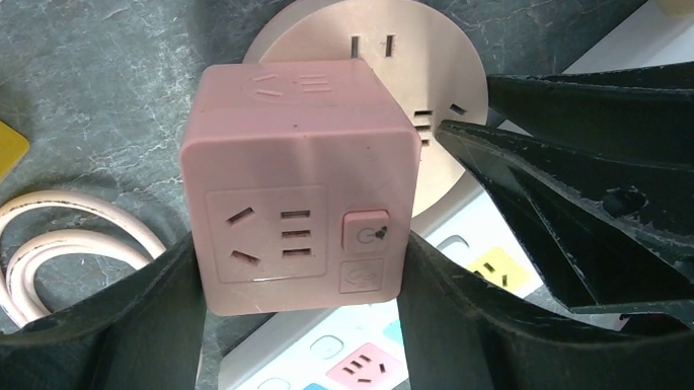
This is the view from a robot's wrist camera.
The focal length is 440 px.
How far should you strafe to line up with the round pale pink socket at (399, 49), in centimetres? Tell me briefly. Answer: Should be 3.5 cm to the right.
Tell me the distance from the viewpoint to the round pale pink socket at (399, 49). (in centimetres) Answer in a sentence. Answer: The camera is 15.7 cm from the round pale pink socket at (399, 49).
In this image, is the pink cube plug at (298, 200) less than 1.8 cm from the tips of the fingers? Answer: No.
